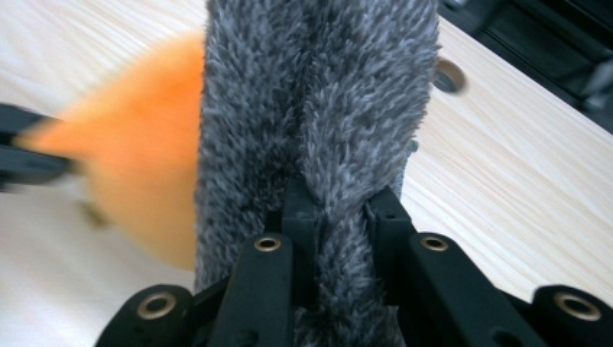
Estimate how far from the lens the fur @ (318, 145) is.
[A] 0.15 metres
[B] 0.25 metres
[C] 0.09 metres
C
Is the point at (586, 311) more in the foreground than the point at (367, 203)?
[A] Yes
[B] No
A
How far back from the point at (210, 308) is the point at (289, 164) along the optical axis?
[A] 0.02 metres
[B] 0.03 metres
B
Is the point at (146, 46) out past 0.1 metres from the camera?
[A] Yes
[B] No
A
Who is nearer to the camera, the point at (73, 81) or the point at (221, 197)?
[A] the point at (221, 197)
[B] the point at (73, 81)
A
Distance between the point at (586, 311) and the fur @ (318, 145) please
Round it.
0.06 metres.
